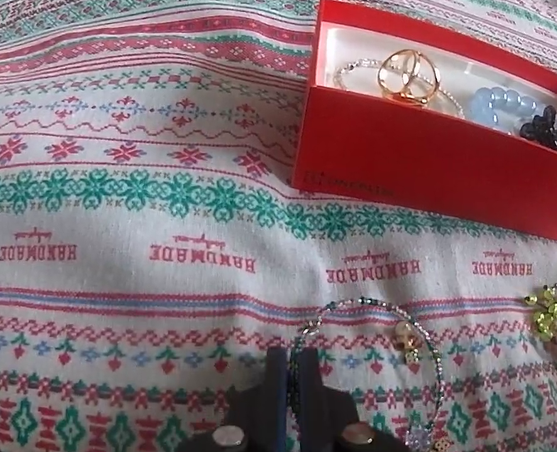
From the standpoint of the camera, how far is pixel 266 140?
0.589 ft

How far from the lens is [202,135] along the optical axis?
0.174 meters

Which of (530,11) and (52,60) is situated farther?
(530,11)

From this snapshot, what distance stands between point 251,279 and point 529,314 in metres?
0.129

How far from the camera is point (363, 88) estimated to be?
0.162 metres

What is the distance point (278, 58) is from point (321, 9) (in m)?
0.055

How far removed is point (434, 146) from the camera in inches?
5.63

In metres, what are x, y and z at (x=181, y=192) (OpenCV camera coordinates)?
(-0.038, -0.013, 0.147)

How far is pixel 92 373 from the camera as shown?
113 millimetres

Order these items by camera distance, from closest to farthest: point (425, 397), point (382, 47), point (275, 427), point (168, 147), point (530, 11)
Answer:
point (275, 427), point (425, 397), point (168, 147), point (382, 47), point (530, 11)

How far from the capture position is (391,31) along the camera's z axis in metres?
0.189

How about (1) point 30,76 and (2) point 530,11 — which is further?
(2) point 530,11

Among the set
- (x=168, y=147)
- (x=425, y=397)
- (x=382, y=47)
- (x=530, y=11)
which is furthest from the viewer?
(x=530, y=11)

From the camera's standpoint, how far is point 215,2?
232 millimetres

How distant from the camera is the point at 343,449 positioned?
0.069 m

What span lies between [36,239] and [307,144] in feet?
0.377

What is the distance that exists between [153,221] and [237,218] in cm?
3.2

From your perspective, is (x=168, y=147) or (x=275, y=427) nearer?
(x=275, y=427)

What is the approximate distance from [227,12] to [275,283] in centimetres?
18.8

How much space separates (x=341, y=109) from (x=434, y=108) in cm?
5.8

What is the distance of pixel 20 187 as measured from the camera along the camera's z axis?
0.134 meters

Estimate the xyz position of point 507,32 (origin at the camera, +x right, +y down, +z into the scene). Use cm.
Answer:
(23.8, -21.4, 32.1)

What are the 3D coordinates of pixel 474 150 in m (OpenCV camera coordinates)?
(0.078, -0.032, 0.140)
